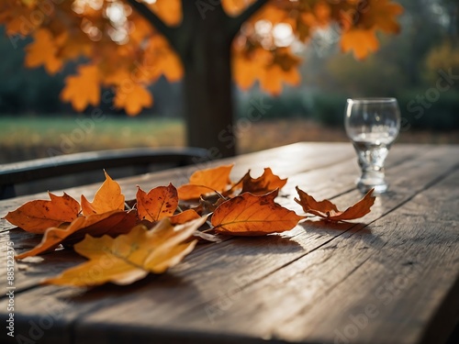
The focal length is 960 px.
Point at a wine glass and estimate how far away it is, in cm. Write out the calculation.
Position in the image: (372, 137)
Opposite edges: (372, 98), (375, 192)
Size in the image = sqrt((375 - 372)**2 + (192 - 98)**2) = 94 px
Real size ~ 13.9 cm
Depth = focal length * real size / size in the image = 960 * 13.9 / 94 = 142.0 cm
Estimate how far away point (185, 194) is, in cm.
129.6
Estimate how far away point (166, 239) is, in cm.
97.9
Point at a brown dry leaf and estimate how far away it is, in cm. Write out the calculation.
Position in the image: (130, 255)
Opposite edges: (44, 282), (206, 218)
Size in the image = sqrt((206 - 44)**2 + (282 - 218)**2) = 174 px
Real size ~ 17.5 cm
Depth = focal length * real size / size in the image = 960 * 17.5 / 174 = 96.6 cm
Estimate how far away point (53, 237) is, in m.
1.01
